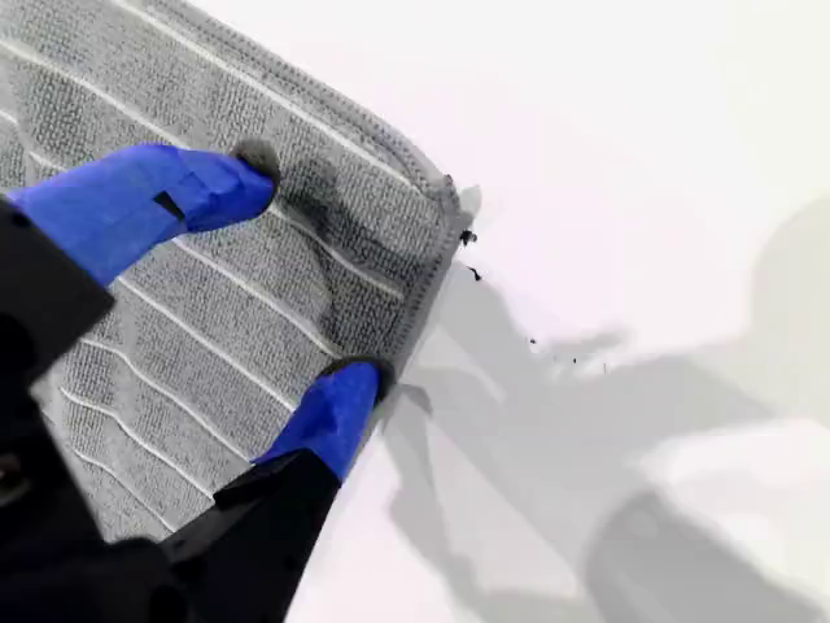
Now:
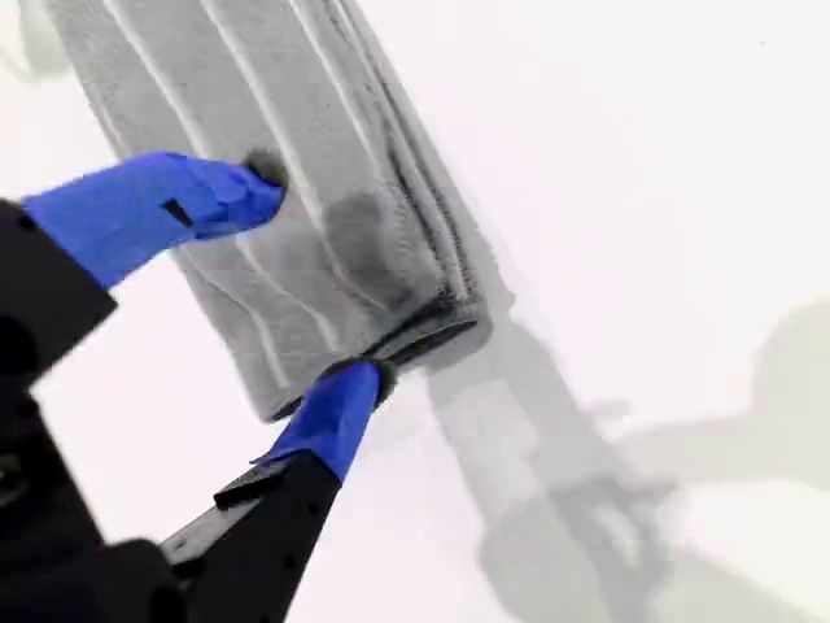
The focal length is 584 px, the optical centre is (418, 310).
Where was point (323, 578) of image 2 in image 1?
out of view
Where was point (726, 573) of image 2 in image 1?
out of view
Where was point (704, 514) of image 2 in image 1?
out of view
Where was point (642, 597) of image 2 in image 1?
out of view
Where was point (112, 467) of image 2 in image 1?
out of view
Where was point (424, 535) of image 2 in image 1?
out of view
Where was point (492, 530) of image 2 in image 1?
out of view
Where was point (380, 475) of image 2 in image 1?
out of view
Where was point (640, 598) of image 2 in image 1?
out of view
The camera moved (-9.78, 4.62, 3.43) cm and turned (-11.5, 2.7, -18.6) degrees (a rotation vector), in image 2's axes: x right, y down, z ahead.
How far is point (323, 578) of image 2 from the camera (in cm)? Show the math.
In image 1: out of view, so can't triangulate
Depth by eye ≈ 21.5 cm
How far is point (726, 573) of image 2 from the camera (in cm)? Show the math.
In image 1: out of view, so can't triangulate
Depth by eye ≈ 14.5 cm
